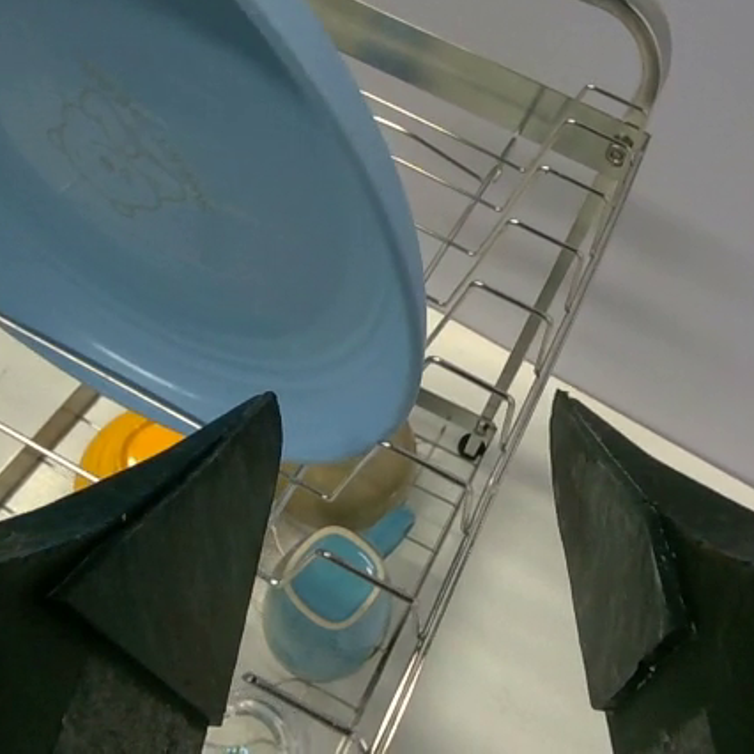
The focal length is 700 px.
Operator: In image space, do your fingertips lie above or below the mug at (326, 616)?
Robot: In the picture, the fingertips are above the mug at (326, 616).
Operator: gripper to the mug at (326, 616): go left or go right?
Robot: Horizontally, the mug at (326, 616) is offset from the gripper to the left.
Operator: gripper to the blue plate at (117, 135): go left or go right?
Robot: Horizontally, the blue plate at (117, 135) is offset from the gripper to the left.
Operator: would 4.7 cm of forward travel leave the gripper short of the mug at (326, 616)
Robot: nope
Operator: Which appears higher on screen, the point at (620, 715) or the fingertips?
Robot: In the photo, the fingertips appear higher than the point at (620, 715).
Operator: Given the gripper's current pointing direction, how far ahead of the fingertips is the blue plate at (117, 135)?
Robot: To be level with the blue plate at (117, 135), the gripper must still advance 6.4 cm.
